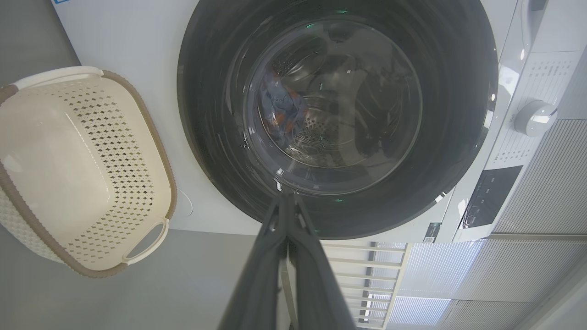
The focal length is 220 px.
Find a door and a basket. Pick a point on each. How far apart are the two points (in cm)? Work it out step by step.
Door: at (339, 183), depth ≈ 44.2 cm
Basket: at (91, 114), depth ≈ 38.3 cm
Offset in the image plane ≈ 46.4 cm
Depth offset = 44.2 - 38.3 = 5.9 cm
Distance = √(offset in the image plane² + depth offset²) = √(46.4² + 5.9²) = 46.8 cm
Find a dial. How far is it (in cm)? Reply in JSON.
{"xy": [534, 118], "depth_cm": 31.0}
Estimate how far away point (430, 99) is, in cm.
31.8
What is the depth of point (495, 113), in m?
0.324
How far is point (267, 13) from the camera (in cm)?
28.4
